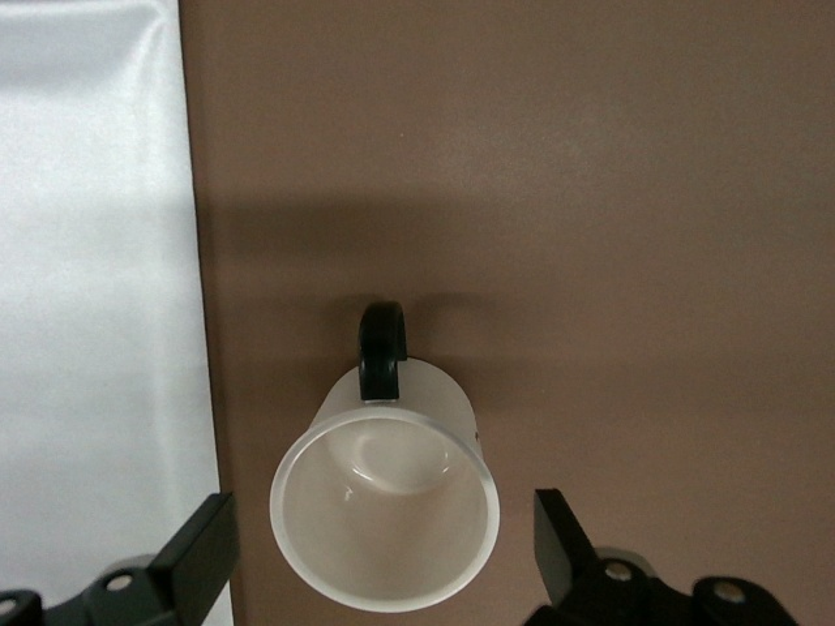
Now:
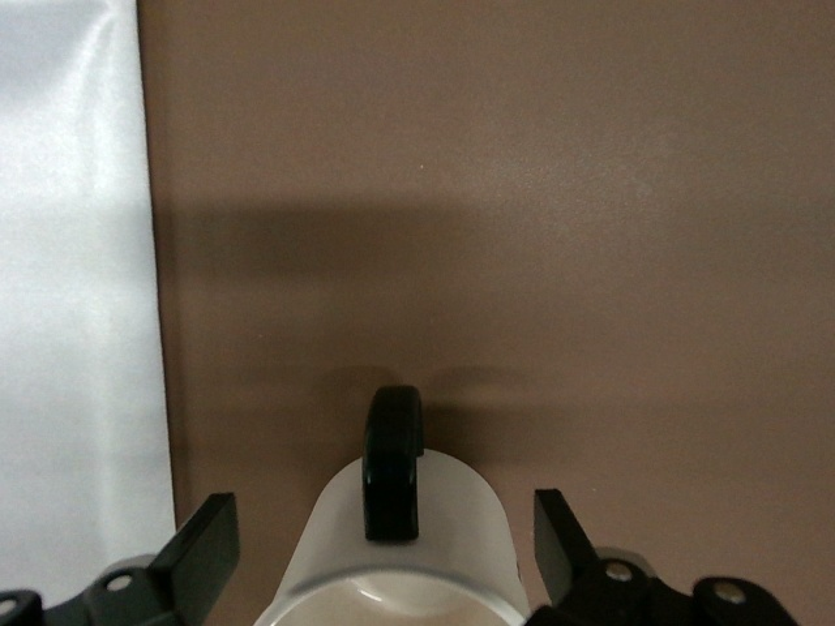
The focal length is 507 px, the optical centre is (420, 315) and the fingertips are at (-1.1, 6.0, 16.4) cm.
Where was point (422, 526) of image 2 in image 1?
[402, 395]
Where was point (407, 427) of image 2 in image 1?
[390, 325]
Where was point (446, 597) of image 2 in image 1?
[427, 477]
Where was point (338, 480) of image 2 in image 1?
[340, 384]
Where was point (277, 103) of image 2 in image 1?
[289, 92]
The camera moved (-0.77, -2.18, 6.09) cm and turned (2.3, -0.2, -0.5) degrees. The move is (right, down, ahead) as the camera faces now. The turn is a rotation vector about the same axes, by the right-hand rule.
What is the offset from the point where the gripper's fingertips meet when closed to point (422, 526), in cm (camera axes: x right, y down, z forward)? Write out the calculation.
In image 1: (402, 395)
Lens distortion: small
Corrected for the turn = (402, 395) rotated by (-2.3, 0.2, 0.5) degrees = (403, 416)
Parallax in y = 416 − 526 = -110 px
Pixels from centre = 416 − 315 = 101 px
Depth = (focal length × move down − pixels from centre × move ahead) ÷ parallax = (507 × (-2.18) − 101 × 6.09) ÷ (-110) = (-1105.26 − 615.09) ÷ (-110) = -1720.35 ÷ (-110) = 15.6 cm
Right of the camera = (x − centre x) × depth ÷ focal length = (422 − 420) × 15.6 ÷ 507 = 0.1 cm
Down from the camera = (y − centre y) × depth ÷ focal length = (526 − 315) × 15.6 ÷ 507 = 6.5 cm
From the fingertips = (right, down, depth) − fingertips = (0.1, 6.5, 15.6) − (-1.1, 6.0, 16.4) = (1.2, 0.5, -0.8) cm
Between the fingers? yes
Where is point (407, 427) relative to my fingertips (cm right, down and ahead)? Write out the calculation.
In image 1: (390, 325)
Lens distortion: small
Corrected for the turn = (390, 325) rotated by (-2.3, 0.2, 0.5) degrees = (392, 345)
Parallax in y = 345 − 427 = -82 px
Pixels from centre = 345 − 315 = 30 px
Depth = (focal length × move down − pixels from centre × move ahead) ÷ parallax = (507 × (-2.18) − 30 × 6.09) ÷ (-82) = (-1105.26 − 182.7) ÷ (-82) = -1287.96 ÷ (-82) = 15.7 cm
Right of the camera = (x − centre x) × depth ÷ focal length = (407 − 420) × 15.7 ÷ 507 = -0.4 cm
Down from the camera = (y − centre y) × depth ÷ focal length = (427 − 315) × 15.7 ÷ 507 = 3.5 cm
From the fingertips = (right, down, depth) − fingertips = (-0.4, 3.5, 15.7) − (-1.1, 6.0, 16.4) = (0.7, -2.5, -0.7) cm
Between the fingers? no
